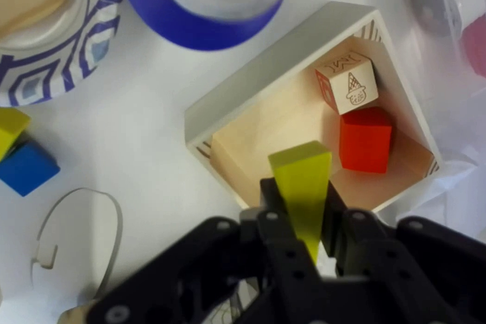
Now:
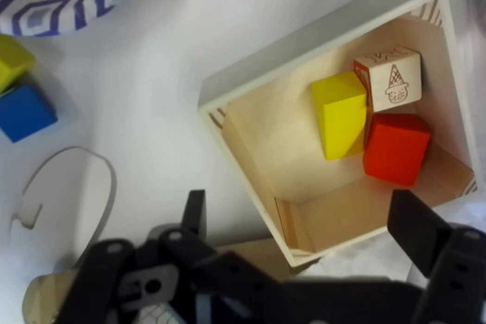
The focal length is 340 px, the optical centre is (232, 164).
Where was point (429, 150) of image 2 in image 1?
[395, 137]
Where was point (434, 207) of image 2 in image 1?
[407, 189]
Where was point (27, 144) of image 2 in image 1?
[35, 195]
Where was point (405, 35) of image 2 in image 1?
[356, 44]
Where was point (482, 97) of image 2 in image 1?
[434, 82]
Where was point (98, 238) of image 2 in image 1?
[112, 266]
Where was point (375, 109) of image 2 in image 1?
[340, 112]
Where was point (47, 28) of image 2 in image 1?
[41, 96]
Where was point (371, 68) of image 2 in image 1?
[331, 78]
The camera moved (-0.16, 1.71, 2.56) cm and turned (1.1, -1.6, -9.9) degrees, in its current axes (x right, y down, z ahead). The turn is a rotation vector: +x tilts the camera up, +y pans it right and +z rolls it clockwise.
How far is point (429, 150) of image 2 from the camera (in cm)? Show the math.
Same point in image 1: (395, 137)
Lens distortion: small
Without the rotation = (395, 137) rotated by (-1.1, 1.6, 9.9) degrees = (408, 173)
Parallax in y = 173 - 150 = 23 px
Pixels from centre = 173 - 164 = 9 px
Depth = (focal length * move down - pixels from centre * move ahead) / parallax = (340 * 1.71 - 9 * 2.56) / 23 = (581.4 - 23.04) / 23 = 558.36 / 23 = 24.3 cm
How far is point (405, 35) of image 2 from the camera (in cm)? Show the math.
Same point in image 1: (356, 44)
Lens distortion: small
Without the rotation = (356, 44) rotated by (-1.1, 1.6, 9.9) degrees = (384, 74)
Parallax in y = 74 - 35 = 39 px
Pixels from centre = 74 - 164 = -90 px
Depth = (focal length * move down - pixels from centre * move ahead) / parallax = (340 * 1.71 - (-90) * 2.56) / 39 = (581.4 - (-230.4)) / 39 = 811.8 / 39 = 20.8 cm
